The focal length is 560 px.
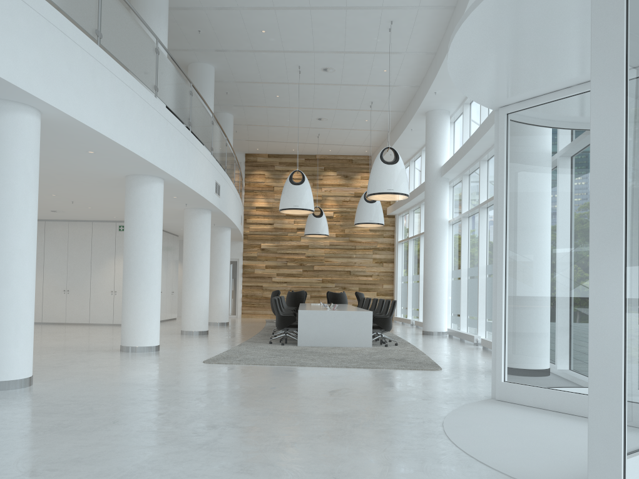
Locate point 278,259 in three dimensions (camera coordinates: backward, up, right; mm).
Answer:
(-22472, -806, -1648)

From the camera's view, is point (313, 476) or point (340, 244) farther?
point (340, 244)

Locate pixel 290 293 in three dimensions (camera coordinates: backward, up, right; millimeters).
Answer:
(-18200, -1786, -948)

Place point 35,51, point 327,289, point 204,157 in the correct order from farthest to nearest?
point 327,289, point 204,157, point 35,51

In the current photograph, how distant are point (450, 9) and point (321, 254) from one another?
1266 cm

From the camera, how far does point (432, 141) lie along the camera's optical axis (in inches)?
605

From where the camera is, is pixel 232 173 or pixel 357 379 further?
pixel 232 173

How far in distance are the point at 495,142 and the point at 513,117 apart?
315 millimetres

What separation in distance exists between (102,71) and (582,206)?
596 centimetres

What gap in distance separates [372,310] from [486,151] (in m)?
5.08

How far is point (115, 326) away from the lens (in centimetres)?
1604

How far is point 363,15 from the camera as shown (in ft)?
37.8

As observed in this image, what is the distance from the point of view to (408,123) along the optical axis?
16.7 meters

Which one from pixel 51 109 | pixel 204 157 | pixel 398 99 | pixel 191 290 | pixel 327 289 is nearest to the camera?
pixel 51 109

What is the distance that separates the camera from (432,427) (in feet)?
14.9

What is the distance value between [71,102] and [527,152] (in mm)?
5140

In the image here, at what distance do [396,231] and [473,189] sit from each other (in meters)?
8.39

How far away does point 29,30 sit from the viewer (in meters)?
5.85

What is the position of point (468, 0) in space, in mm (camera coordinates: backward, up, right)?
(-9875, 4111, 2567)

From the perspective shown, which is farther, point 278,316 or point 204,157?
point 204,157

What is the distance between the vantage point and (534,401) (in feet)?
17.7

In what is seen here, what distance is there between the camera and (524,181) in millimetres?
5776

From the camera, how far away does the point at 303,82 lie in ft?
49.6
